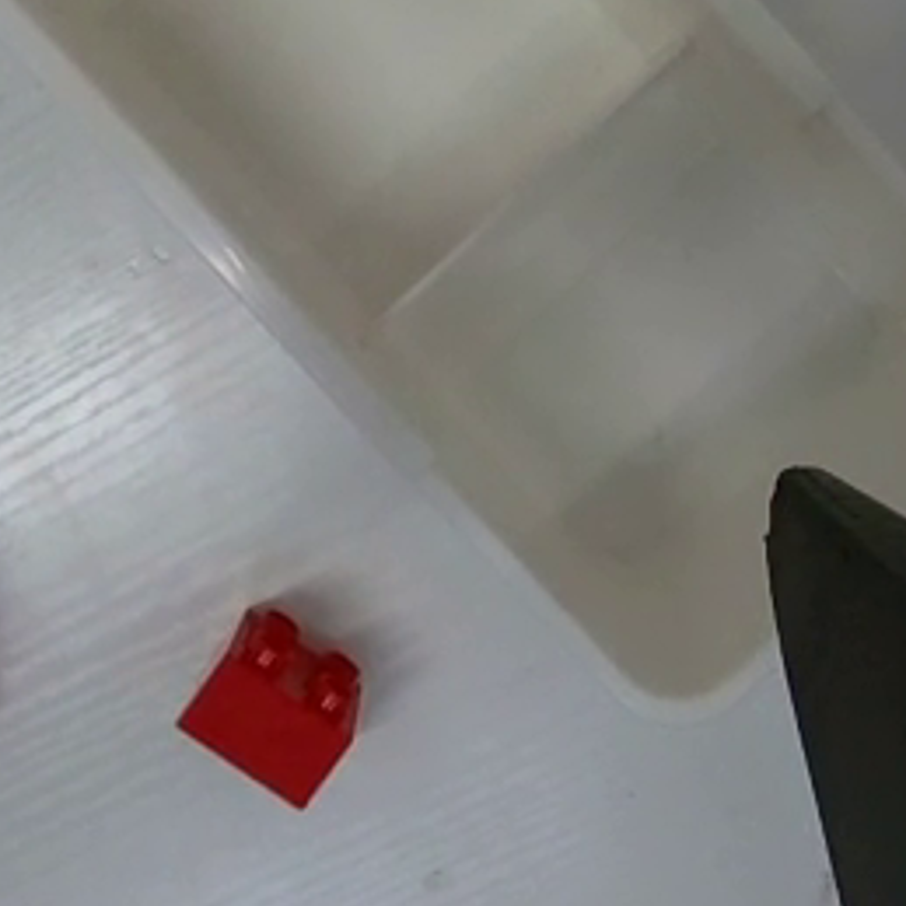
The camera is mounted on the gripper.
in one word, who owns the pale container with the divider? unknown
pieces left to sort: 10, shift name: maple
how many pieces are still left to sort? 10 pieces
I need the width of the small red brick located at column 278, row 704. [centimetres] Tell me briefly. It measures about 3.1 centimeters.
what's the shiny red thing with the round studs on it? a toy building brick
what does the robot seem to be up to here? it looks like it's putting a toy brick into the tray.
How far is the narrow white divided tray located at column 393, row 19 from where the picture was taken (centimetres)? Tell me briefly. I'd estimate 29.0 centimeters.
